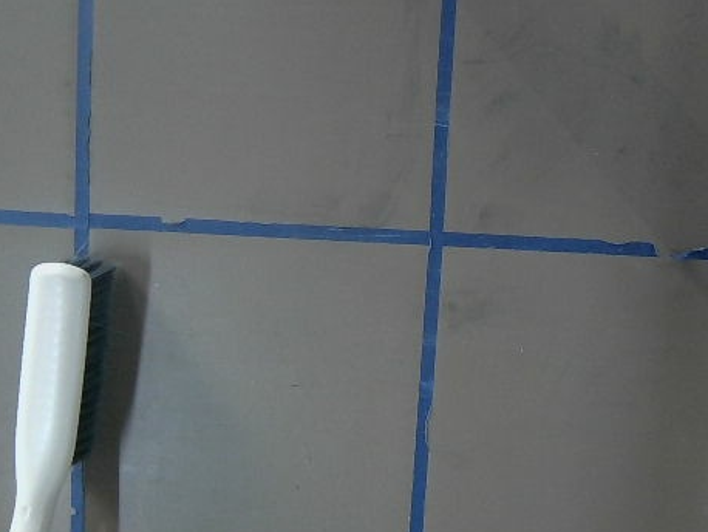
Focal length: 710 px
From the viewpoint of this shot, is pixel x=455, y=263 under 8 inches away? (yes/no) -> No
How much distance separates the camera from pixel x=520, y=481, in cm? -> Its depth is about 50.0 centimetres.
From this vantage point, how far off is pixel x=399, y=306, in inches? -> Its depth is about 19.6 inches.
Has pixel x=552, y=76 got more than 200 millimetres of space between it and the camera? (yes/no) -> Yes
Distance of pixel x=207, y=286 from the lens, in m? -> Looks like 0.504 metres.
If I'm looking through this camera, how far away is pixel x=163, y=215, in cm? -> Approximately 50.2 centimetres.
